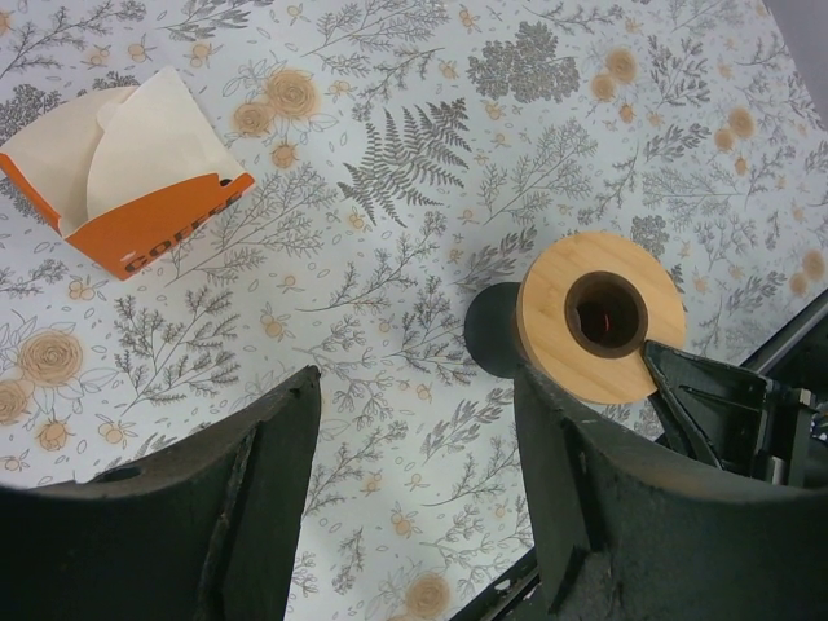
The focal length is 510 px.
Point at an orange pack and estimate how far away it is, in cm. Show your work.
Position in the image: (124, 168)
Edge pixels: (74, 100), (176, 243)
Size in the image = √((176 - 74)² + (243 - 100)²) = 176 px
Actual size ≈ 11.4 cm
Distance = focal length × actual size / size in the image = 510 × 11.4 / 176 = 33.0 cm
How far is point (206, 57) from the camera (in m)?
0.416
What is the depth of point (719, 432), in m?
0.326
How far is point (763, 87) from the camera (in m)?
0.634
